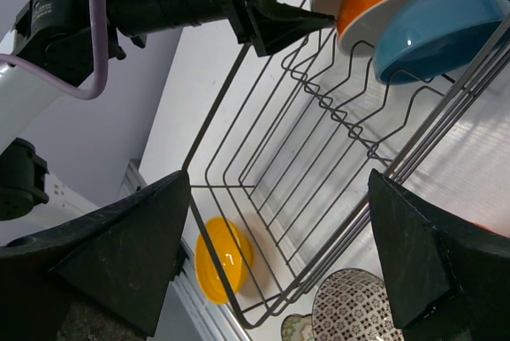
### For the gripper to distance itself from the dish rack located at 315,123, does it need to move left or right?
left

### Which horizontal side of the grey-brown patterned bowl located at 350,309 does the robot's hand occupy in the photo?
left

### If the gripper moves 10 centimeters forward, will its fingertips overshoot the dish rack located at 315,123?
no

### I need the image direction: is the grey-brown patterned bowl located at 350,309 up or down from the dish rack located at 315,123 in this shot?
down

